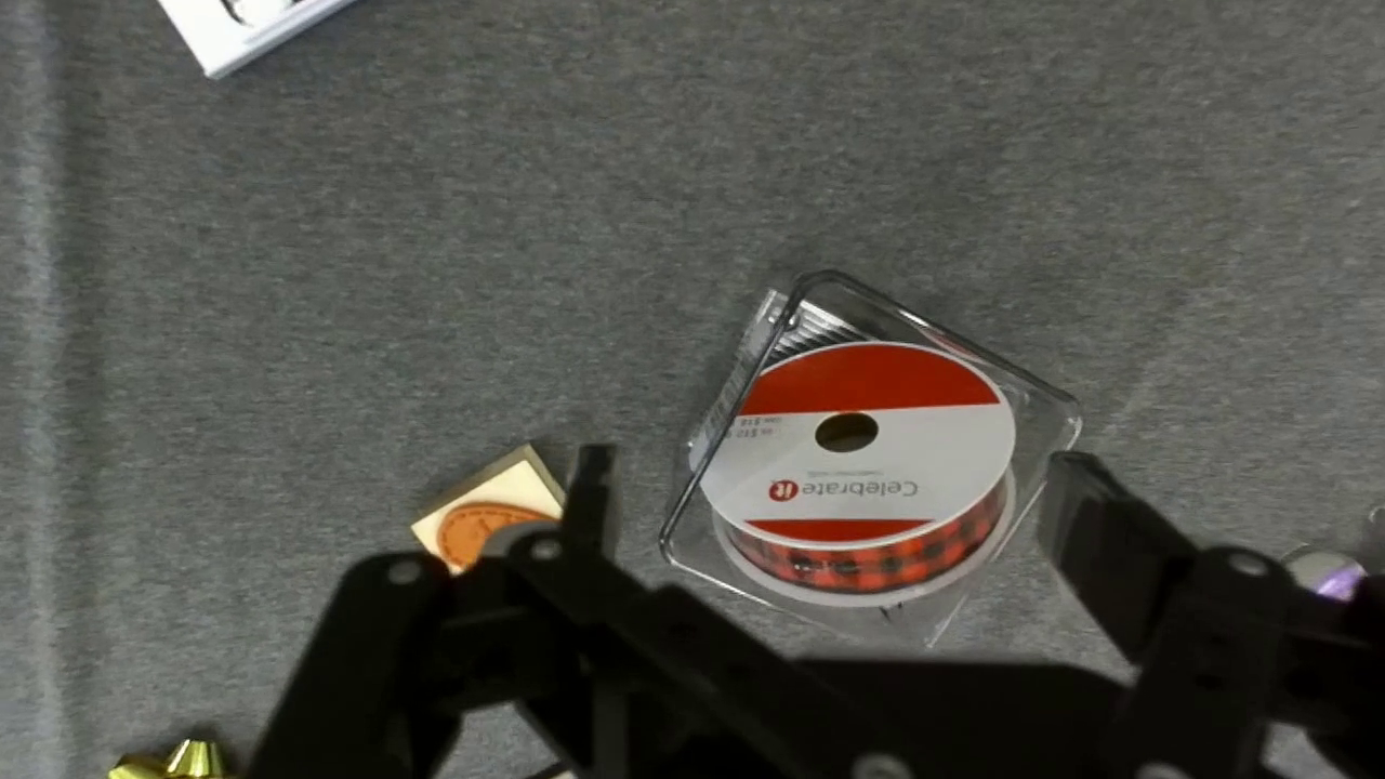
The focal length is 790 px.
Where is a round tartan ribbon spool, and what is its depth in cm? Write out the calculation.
Pixel: (858, 488)
Edges: (709, 464), (1007, 473)
Size in pixels = √((1007 - 709)² + (473 - 464)²) = 298 px
Physical size ≈ 8.5 cm
Depth = focal length · physical size / size in pixels = 790 · 8.5 / 298 = 22.5 cm
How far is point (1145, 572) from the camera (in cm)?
12.8
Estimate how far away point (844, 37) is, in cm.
27.2
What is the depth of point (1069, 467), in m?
0.153
